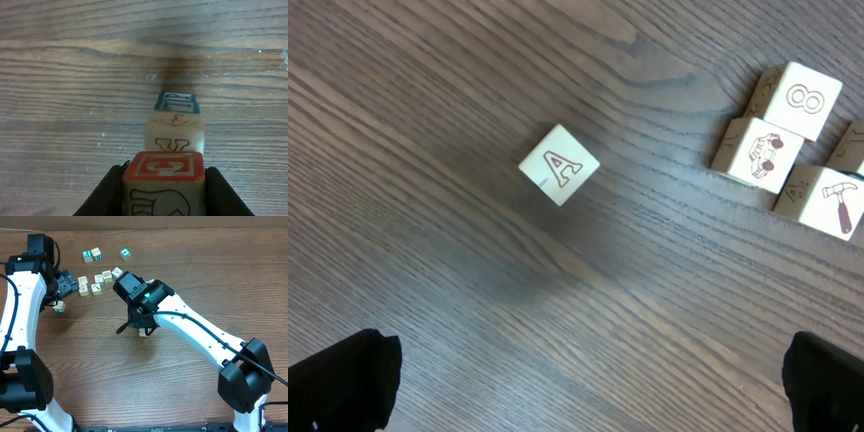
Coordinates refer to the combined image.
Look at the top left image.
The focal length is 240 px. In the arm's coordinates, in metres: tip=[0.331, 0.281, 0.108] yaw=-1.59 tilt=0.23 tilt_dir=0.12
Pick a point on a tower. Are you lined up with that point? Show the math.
Tower: at (175, 120)
Where the gripper would land: (171, 180)
Gap right in the image: about 0.001 m
Gap up in the image: about 0.012 m
Image right, in the arm's axes = (cos(yaw), sin(yaw)) = (cos(-1.59), sin(-1.59)) = (-0.019, -1.000)
Image up, in the arm's axes = (-sin(yaw), cos(yaw)) = (1.000, -0.019)
Move = gap right * image right + gap up * image up = 0.001 * (-0.019, -1.000) + 0.012 * (1.000, -0.019) = (0.012, -0.001) m
New position = tip + move = (0.331, 0.281) + (0.012, -0.001) = (0.343, 0.280) m
Length of the move = sqrt(0.012^2 + (-0.001)^2) = 0.012 m
Lined up (within 0.02 m)? 0.012 < 0.02, so yes
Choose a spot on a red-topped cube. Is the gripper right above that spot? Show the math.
Red-topped cube: at (162, 165)
Where the gripper would land: (171, 180)
Gap right in the image: about -0.003 m
Gap up in the image: about 0.009 m
Image right, in the arm's axes = (cos(yaw), sin(yaw)) = (cos(-1.59), sin(-1.59)) = (-0.019, -1.000)
Image up, in the arm's axes = (-sin(yaw), cos(yaw)) = (1.000, -0.019)
Move = gap right * image right + gap up * image up = -0.003 * (-0.019, -1.000) + 0.009 * (1.000, -0.019) = (0.009, 0.003) m
New position = tip + move = (0.331, 0.281) + (0.009, 0.003) = (0.340, 0.284) m
Length of the move = sqrt(0.009^2 + 0.003^2) = 0.009 m
Lined up (within 0.02 m)? 0.009 < 0.02, so yes
